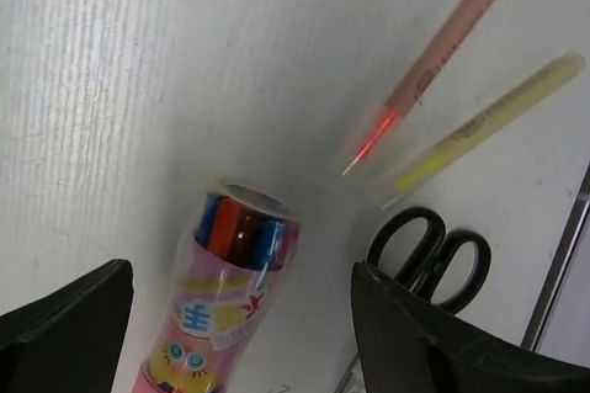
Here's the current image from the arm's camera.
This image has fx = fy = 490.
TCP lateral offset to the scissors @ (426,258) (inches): right by 3.6
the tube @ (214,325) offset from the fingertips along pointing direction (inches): 0.4
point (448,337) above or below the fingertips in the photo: below
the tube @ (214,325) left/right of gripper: left
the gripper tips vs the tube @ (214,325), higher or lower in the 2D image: higher
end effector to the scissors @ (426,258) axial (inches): 2.3
